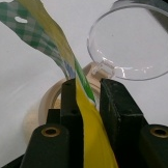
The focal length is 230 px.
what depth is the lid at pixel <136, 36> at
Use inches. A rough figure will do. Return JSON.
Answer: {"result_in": 8}
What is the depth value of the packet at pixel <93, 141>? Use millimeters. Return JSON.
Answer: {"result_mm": 80}
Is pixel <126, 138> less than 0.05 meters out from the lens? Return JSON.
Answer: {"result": false}
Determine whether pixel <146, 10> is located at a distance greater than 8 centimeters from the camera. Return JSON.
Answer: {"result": true}
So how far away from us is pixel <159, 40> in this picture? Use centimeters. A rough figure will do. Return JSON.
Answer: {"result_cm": 19}
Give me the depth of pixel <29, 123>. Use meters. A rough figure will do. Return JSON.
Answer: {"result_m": 0.28}
